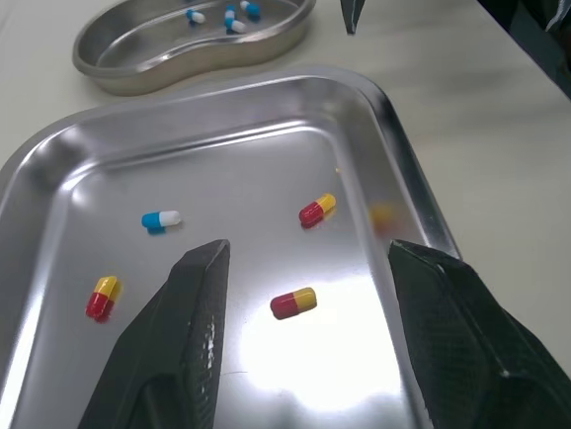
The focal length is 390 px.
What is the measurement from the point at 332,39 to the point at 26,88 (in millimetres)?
234

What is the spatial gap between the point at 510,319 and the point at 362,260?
0.104 m

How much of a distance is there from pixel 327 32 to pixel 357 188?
0.140m

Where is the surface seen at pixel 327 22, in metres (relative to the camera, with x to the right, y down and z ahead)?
(0.030, -0.136, 0.275)

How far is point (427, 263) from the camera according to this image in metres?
0.081

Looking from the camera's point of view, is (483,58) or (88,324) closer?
(88,324)

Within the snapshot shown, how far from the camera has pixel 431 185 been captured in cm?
18.4

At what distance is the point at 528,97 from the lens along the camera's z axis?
8.18 inches

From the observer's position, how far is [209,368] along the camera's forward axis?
0.073 meters

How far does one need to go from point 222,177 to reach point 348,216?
0.073m

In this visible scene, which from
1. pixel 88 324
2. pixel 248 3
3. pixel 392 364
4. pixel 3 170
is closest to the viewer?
pixel 392 364

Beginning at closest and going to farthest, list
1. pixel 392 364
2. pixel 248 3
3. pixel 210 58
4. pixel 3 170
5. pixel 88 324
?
pixel 392 364, pixel 88 324, pixel 3 170, pixel 210 58, pixel 248 3

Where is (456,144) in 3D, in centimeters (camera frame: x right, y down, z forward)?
(8.6, -3.5, 19.6)

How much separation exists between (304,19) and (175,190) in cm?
14.5

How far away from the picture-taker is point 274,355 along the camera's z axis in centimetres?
15.2

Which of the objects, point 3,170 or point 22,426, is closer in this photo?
point 22,426

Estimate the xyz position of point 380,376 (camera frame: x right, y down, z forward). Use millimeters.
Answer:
(35, 59, 141)

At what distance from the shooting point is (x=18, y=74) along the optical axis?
12.00 inches

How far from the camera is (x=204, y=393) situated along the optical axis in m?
0.069

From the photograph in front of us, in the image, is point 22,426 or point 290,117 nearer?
point 22,426

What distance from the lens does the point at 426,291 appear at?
8.1 cm

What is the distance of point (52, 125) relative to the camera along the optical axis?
22.2 centimetres

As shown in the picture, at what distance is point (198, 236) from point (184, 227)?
0.034ft
